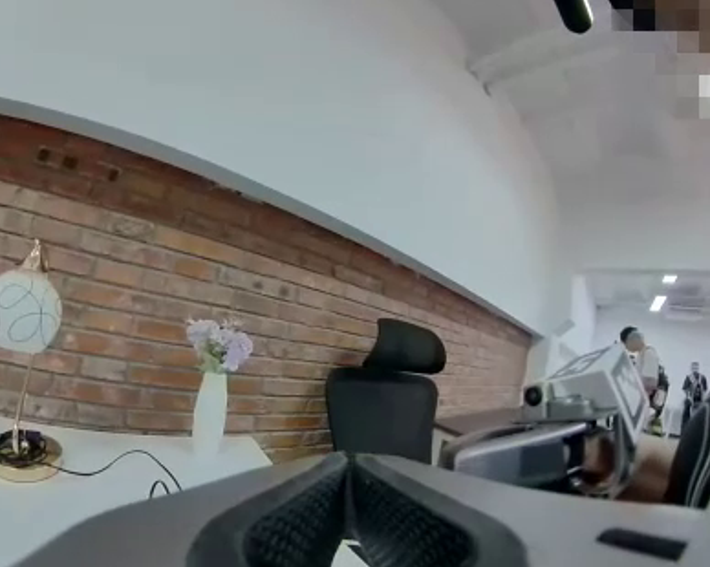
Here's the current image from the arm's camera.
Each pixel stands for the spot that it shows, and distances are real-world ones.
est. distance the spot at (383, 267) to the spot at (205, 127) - 779 mm
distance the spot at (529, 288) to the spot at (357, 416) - 1801 mm
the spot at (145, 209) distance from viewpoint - 596 mm
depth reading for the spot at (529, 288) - 1946 mm
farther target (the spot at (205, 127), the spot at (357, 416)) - the spot at (357, 416)
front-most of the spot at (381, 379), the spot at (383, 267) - the spot at (381, 379)
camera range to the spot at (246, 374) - 742 mm
